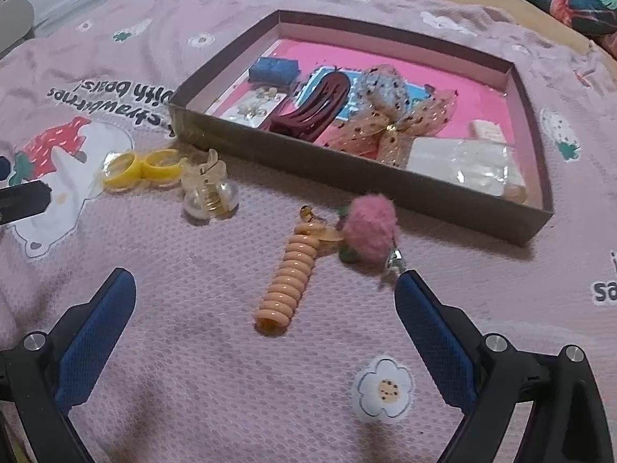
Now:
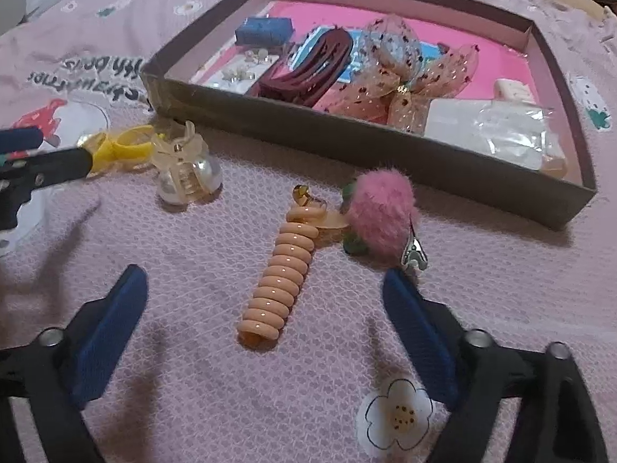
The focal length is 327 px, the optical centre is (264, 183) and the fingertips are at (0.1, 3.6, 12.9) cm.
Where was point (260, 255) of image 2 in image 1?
[271, 260]
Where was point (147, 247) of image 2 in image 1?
[176, 252]
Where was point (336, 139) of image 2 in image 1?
[334, 169]
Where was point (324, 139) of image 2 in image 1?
[324, 169]
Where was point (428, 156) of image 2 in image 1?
[409, 185]
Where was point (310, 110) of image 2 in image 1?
[313, 145]
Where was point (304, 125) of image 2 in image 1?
[307, 156]
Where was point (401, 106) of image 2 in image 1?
[389, 143]
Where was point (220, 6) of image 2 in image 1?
[234, 44]
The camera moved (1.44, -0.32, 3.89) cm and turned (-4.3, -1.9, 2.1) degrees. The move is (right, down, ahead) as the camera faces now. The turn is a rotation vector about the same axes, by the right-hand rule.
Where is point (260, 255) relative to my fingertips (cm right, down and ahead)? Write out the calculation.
Match in image 1: (271, 260)
Lens distortion: small
With the camera's turn undone = (271, 260) rotated by (4.3, 1.9, -2.1) degrees = (284, 234)
Parallax in x = 284 − 260 = 24 px
Pixels from centre = 284 − 264 = 20 px
Depth = (focal length × move right − pixels from centre × move ahead) ÷ parallax = (327 × 1.44 − 20 × 3.89) ÷ 24 = (470.88 − 77.8) ÷ 24 = 393.08 ÷ 24 = 16.4 cm
Right of the camera = (x − centre x) × depth ÷ focal length = (260 − 264) × 16.4 ÷ 327 = -0.2 cm
Down from the camera = (y − centre y) × depth ÷ focal length = (255 − 183) × 16.4 ÷ 327 = 3.6 cm
From the fingertips = (right, down, depth) − fingertips = (-0.2, 3.6, 16.4) − (0.1, 3.6, 12.9) = (-0.3, 0.0, 3.5) cm
If I closed now, would that point be between the fingertips? no
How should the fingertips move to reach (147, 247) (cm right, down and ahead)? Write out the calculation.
Match in image 1: (176, 252)
Lens distortion: small
With the camera's turn undone = (176, 252) rotated by (4.3, 1.9, -2.1) degrees = (191, 229)
Parallax in x = 191 − 147 = 44 px
Pixels from centre = 191 − 264 = -73 px
Depth = (focal length × move right − pixels from centre × move ahead) ÷ parallax = (327 × 1.44 − (-73) × 3.89) ÷ 44 = (470.88 − (-283.97)) ÷ 44 = 754.85 ÷ 44 = 17.2 cm
Right of the camera ≈ -6.6 cm
Down from the camera ≈ 3.6 cm
From the fingertips = (right, down, depth) − fingertips = (-6.6, 3.6, 17.2) − (0.1, 3.6, 12.9) = (-6.7, 0.0, 4.3) cm
If I closed now, would that point be between the fingertips? no
